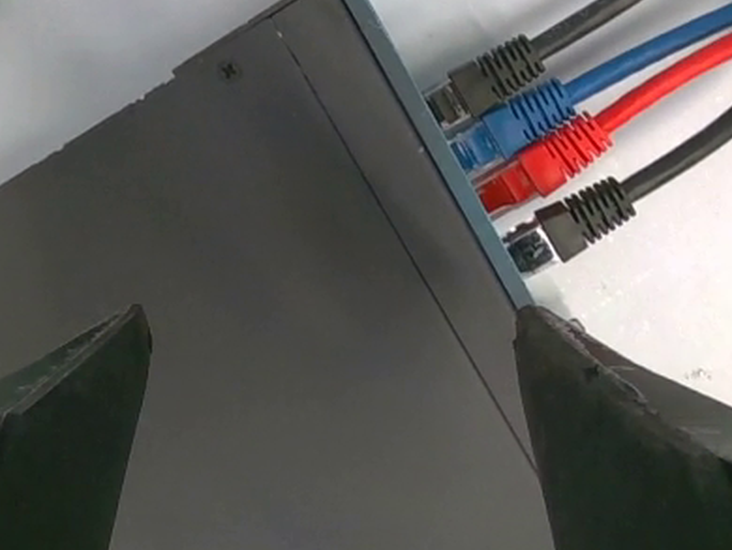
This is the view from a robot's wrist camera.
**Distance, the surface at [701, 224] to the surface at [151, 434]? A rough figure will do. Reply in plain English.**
approx 17 centimeters

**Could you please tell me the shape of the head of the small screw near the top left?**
Round

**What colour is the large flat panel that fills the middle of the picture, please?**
Dark grey

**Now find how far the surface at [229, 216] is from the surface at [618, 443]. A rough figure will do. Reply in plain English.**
Just about 11 centimeters.

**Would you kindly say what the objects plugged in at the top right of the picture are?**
Network cables

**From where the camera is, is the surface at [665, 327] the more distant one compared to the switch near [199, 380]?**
Yep

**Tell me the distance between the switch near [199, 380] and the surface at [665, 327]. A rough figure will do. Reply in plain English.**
Around 14 centimeters, point to point.

